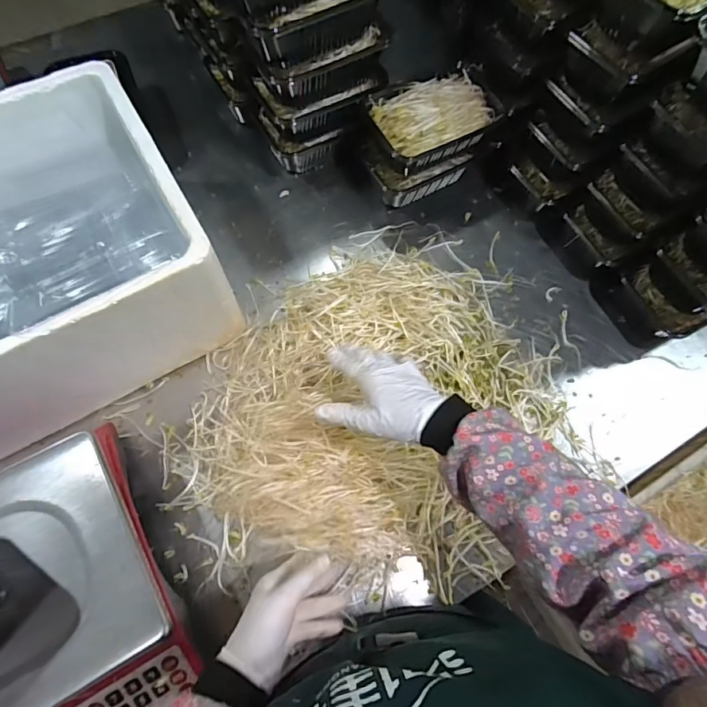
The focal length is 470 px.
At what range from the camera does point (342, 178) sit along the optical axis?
75.3 cm

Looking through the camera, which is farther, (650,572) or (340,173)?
(340,173)

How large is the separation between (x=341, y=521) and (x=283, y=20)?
1.871 feet

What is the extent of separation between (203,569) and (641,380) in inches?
24.43

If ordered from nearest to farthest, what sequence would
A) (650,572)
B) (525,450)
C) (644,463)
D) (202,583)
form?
(650,572), (525,450), (202,583), (644,463)

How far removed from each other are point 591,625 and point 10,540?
0.51 metres

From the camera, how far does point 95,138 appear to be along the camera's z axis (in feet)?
2.01

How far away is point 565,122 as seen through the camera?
632mm

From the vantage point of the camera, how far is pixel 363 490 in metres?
0.56

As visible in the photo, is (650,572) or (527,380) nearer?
(650,572)

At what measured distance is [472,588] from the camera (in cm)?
55.1

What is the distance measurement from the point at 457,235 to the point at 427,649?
1.848 feet

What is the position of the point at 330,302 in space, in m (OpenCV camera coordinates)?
(-0.031, -0.069, 0.639)

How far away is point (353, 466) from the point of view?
56.2 centimetres

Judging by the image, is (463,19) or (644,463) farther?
(463,19)

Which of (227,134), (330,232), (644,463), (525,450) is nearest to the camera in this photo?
(525,450)

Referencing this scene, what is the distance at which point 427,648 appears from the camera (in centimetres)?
34.9

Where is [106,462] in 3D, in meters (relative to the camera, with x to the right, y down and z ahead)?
(-0.259, 0.114, 0.495)

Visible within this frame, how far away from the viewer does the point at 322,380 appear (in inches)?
24.41

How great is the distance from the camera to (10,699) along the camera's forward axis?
405mm

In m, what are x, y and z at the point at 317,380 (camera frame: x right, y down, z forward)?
(-0.047, 0.036, 0.619)

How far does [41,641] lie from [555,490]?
462 millimetres

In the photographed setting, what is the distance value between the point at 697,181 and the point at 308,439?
52.5cm
